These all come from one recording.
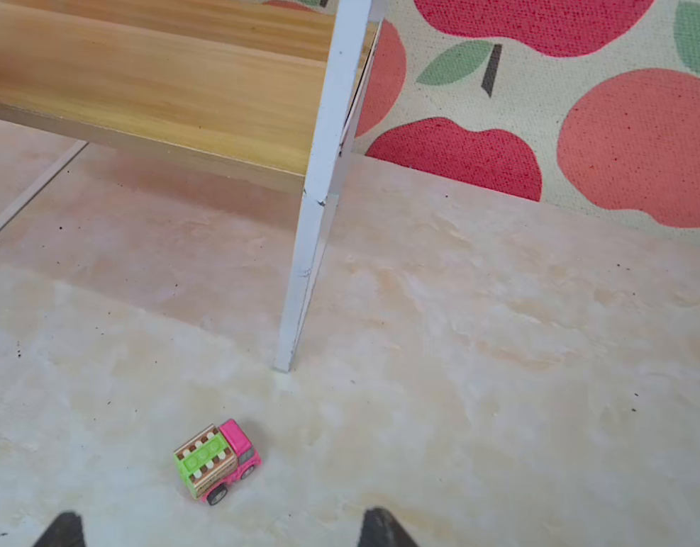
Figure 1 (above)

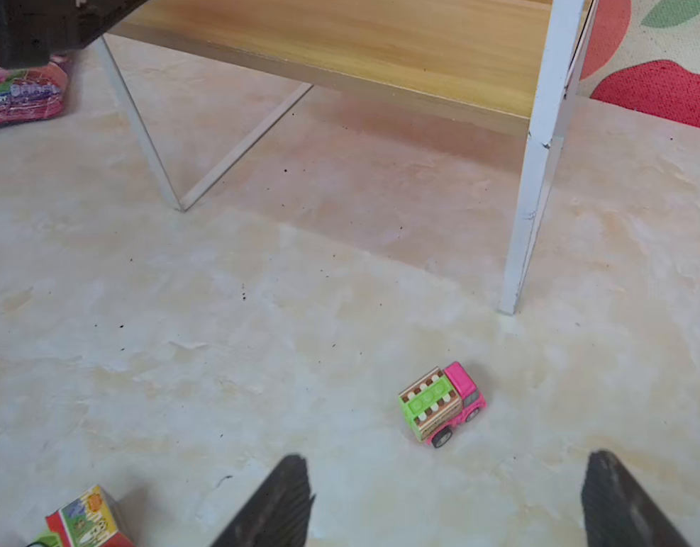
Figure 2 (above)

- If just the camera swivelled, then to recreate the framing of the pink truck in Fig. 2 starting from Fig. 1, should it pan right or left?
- Left
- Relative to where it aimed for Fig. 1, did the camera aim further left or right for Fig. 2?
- Left
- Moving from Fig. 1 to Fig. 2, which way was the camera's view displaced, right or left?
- Left
